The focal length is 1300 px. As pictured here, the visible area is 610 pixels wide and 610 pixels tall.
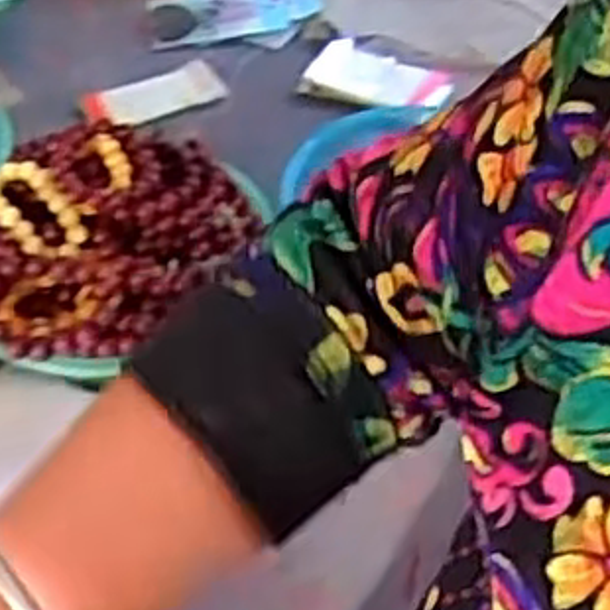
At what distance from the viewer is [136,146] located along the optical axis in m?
0.930

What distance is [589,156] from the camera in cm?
28.8

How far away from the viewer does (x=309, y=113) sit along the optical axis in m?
1.190

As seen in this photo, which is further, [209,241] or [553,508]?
[209,241]

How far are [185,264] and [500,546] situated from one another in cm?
63.1

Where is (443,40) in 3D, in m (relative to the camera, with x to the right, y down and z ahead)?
(0.138, -0.263, 1.274)

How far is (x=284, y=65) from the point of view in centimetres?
124.9

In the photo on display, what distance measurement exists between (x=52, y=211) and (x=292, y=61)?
42.1 cm

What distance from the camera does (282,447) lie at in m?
0.455

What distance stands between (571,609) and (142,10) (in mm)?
1103

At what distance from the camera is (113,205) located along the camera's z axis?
35.23 inches

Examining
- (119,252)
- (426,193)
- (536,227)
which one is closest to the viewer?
(536,227)

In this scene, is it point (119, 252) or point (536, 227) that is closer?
point (536, 227)

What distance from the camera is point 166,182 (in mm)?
931

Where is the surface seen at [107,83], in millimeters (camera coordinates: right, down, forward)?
(-187, -209, 1222)

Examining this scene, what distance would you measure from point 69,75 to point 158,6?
0.146 meters

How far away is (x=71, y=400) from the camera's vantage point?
90.5 cm

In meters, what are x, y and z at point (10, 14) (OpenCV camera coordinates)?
(-0.282, -0.278, 1.234)

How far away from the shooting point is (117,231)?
2.955ft

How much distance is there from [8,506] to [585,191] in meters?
0.236

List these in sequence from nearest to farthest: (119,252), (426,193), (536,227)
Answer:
(536,227) < (426,193) < (119,252)

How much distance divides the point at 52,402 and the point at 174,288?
0.113 metres
